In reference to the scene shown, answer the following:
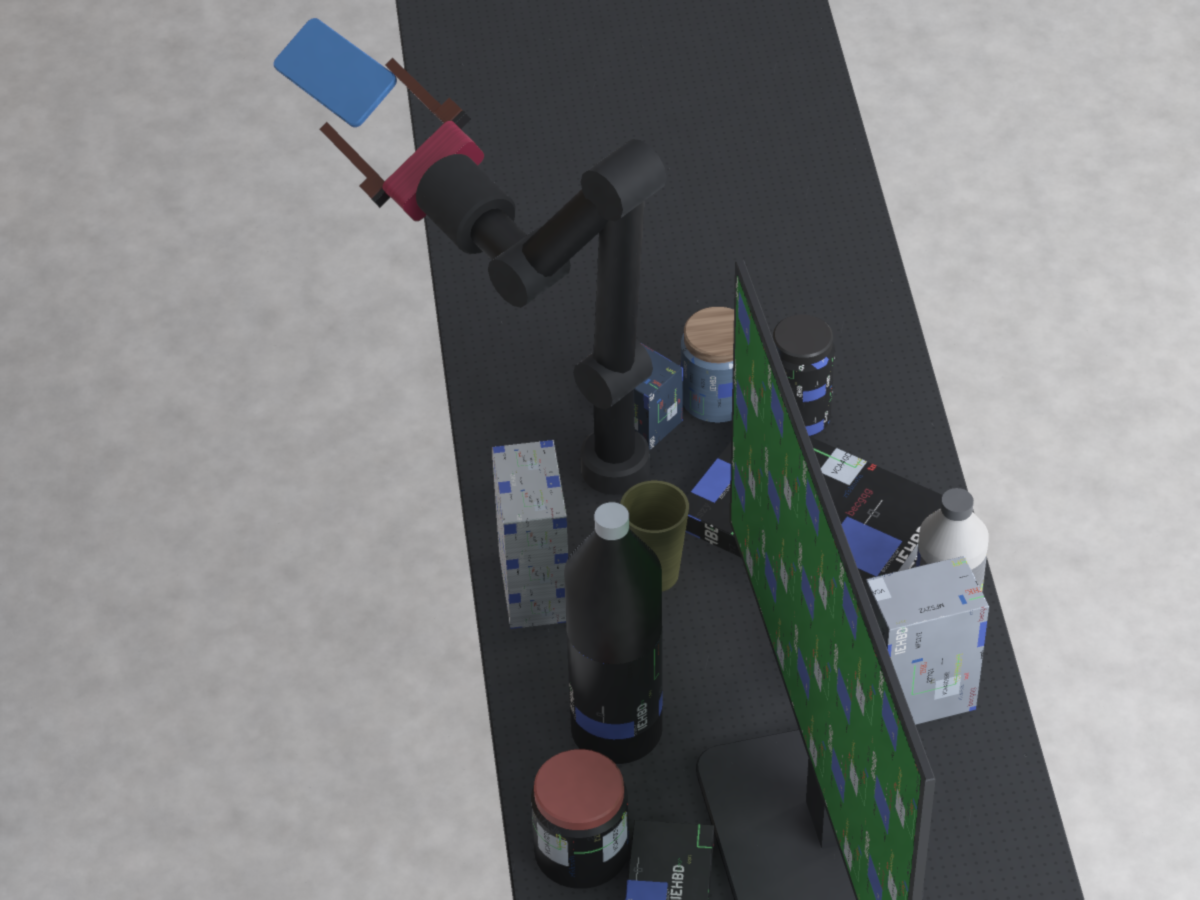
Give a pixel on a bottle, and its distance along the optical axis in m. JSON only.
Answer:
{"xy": [614, 640], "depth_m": 2.625}

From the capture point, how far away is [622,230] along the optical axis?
8.899 ft

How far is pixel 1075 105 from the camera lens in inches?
186.17

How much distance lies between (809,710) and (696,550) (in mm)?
400

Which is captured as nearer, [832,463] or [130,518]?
[832,463]

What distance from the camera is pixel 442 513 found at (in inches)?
164.32

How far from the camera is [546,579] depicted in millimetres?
2827

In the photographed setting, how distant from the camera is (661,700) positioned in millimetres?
2747

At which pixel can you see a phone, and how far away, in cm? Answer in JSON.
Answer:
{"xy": [335, 72], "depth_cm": 297.3}

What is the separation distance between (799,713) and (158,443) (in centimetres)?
186.4

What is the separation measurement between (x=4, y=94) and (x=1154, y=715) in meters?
2.15

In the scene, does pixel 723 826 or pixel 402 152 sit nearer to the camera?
pixel 723 826

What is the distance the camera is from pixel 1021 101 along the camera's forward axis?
15.543 feet

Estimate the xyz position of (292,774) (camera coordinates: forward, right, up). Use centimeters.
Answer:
(387.4, -40.8, -43.0)

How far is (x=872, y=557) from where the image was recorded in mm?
2892

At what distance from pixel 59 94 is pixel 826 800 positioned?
263.2 centimetres

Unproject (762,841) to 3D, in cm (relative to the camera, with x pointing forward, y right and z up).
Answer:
(269.2, 15.0, -36.1)

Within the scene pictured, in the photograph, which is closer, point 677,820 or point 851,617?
point 851,617

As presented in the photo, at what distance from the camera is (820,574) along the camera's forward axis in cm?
241.7
